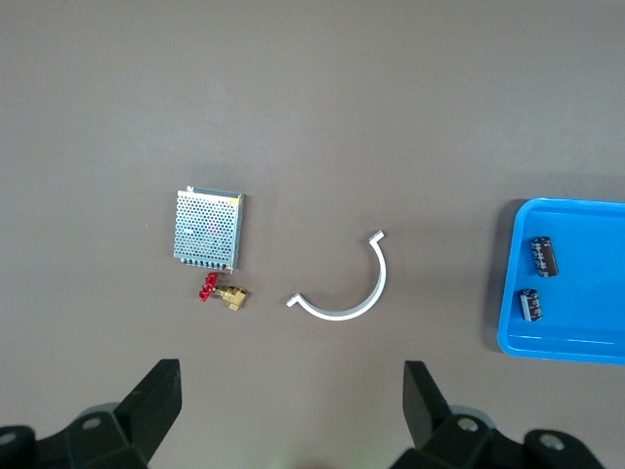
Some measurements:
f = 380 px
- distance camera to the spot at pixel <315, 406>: 27 inches
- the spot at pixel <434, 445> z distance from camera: 4 inches
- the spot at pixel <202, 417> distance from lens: 28 inches
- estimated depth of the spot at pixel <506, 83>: 23 inches
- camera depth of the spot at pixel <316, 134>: 24 inches
